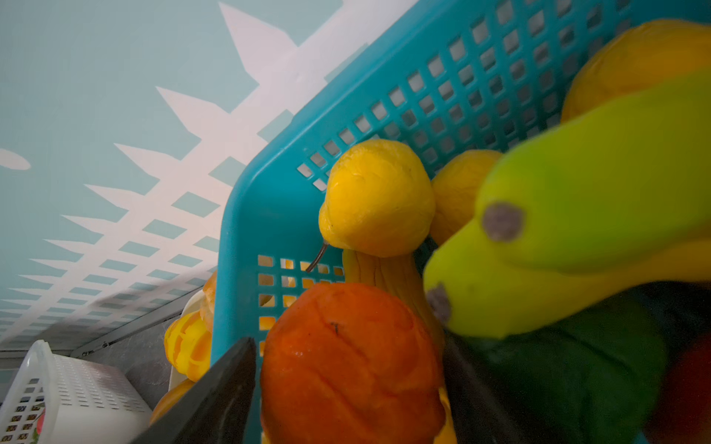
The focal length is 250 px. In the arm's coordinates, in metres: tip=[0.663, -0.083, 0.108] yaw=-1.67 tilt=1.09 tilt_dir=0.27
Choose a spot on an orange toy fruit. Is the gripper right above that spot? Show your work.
Orange toy fruit: pixel (346, 376)
Going straight down, the gripper lands at: (347, 354)
Gap right in the picture ≈ 0.011 m
Gap up in the picture ≈ -0.006 m
Picture right, in the arm's axes = (cos(yaw), sin(yaw)) = (cos(-1.67), sin(-1.67)) = (-0.099, -0.995)
Picture up, in the arm's axes = (-sin(yaw), cos(yaw)) = (0.995, -0.099)
Move = gap right × picture right + gap up × picture up = 0.011 × (-0.099, -0.995) + (-0.006) × (0.995, -0.099) = (-0.007, -0.010) m
Goal = tip + move = (0.663, -0.083) + (-0.007, -0.010) = (0.656, -0.093) m
Length of the move = √((-0.007)² + (-0.010)²) = 0.012 m
Lined up (within 0.02 m)? 0.012 < 0.02, so yes
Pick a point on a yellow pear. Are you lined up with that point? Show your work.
Yellow pear: pixel (377, 196)
Going straight down, the gripper lands at: (347, 354)
Gap right in the picture ≈ 0.020 m
Gap up in the picture ≈ 0.056 m
Picture right, in the arm's axes = (cos(yaw), sin(yaw)) = (cos(-1.67), sin(-1.67)) = (-0.099, -0.995)
Picture up, in the arm's axes = (-sin(yaw), cos(yaw)) = (0.995, -0.099)
Move = gap right × picture right + gap up × picture up = 0.020 × (-0.099, -0.995) + 0.056 × (0.995, -0.099) = (0.054, -0.025) m
Goal = tip + move = (0.663, -0.083) + (0.054, -0.025) = (0.717, -0.108) m
Length of the move = √(0.054² + (-0.025)²) = 0.060 m
Lined up (within 0.02 m)? 0.060 ≥ 0.02, so no
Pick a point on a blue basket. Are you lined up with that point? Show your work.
Blue basket: pixel (277, 192)
Going straight down, the gripper lands at: (347, 354)
Gap right in the picture ≈ -0.049 m
Gap up in the picture ≈ 0.085 m
Picture right, in the arm's axes = (cos(yaw), sin(yaw)) = (cos(-1.67), sin(-1.67)) = (-0.099, -0.995)
Picture up, in the arm's axes = (-sin(yaw), cos(yaw)) = (0.995, -0.099)
Move = gap right × picture right + gap up × picture up = -0.049 × (-0.099, -0.995) + 0.085 × (0.995, -0.099) = (0.089, 0.040) m
Goal = tip + move = (0.663, -0.083) + (0.089, 0.040) = (0.752, -0.043) m
Length of the move = √(0.089² + 0.040²) = 0.098 m
Lined up (within 0.02 m)? 0.098 ≥ 0.02, so no
